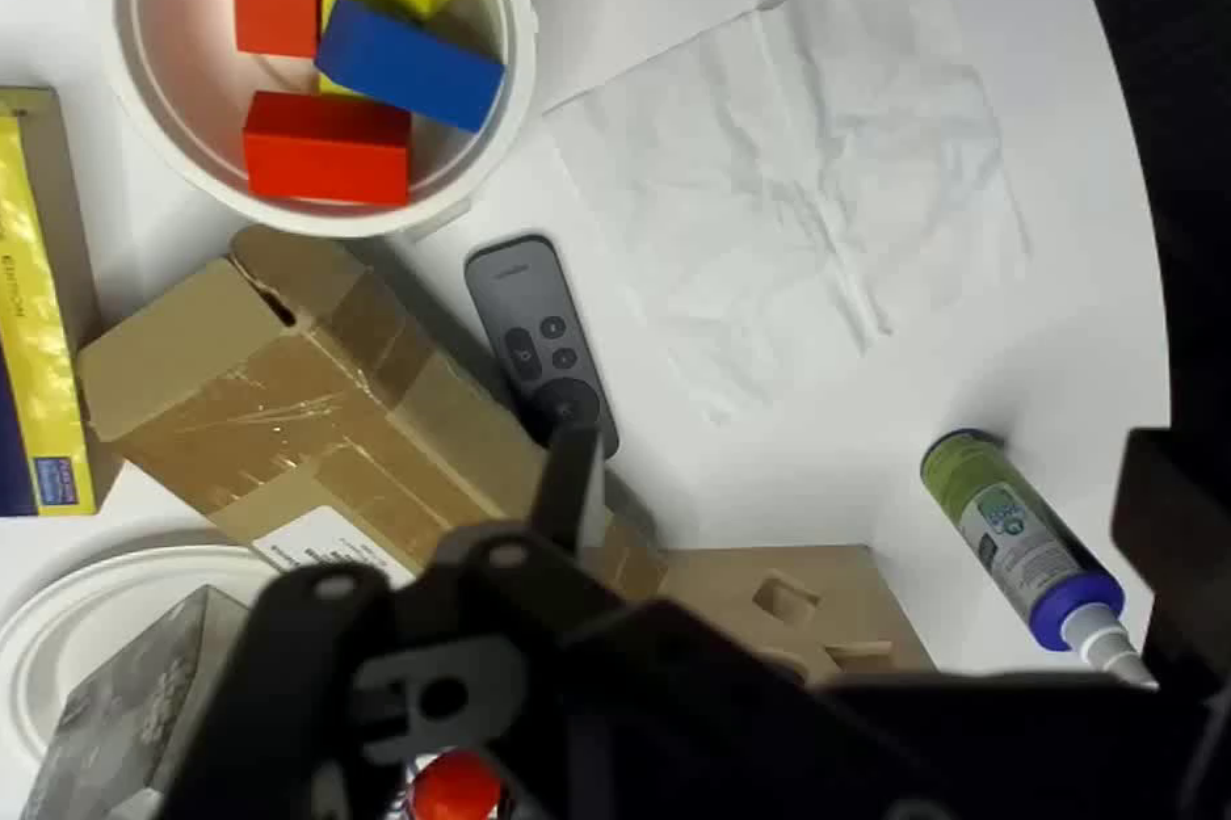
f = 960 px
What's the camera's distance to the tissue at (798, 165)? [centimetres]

49

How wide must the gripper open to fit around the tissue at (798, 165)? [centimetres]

21

